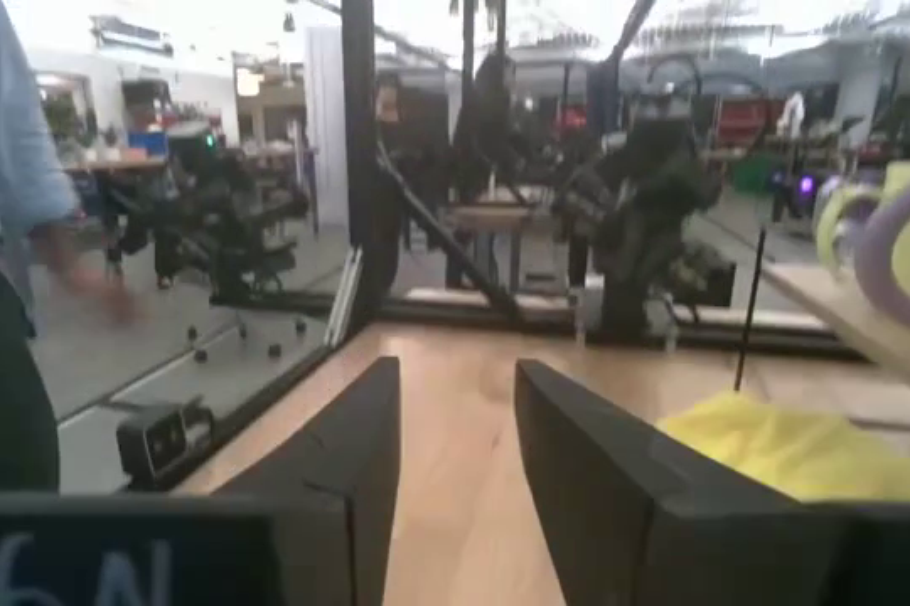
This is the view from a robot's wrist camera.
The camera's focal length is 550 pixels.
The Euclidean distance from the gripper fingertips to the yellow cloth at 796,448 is 434 millimeters.
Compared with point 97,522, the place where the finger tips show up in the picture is higher.
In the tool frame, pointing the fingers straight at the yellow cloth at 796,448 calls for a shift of 291 millimeters to the right and 194 millimeters down.
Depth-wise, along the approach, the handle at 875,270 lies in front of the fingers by 163 millimeters.
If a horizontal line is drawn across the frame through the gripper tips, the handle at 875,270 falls above it.
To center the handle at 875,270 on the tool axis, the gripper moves 224 millimeters to the right and 23 millimeters down.
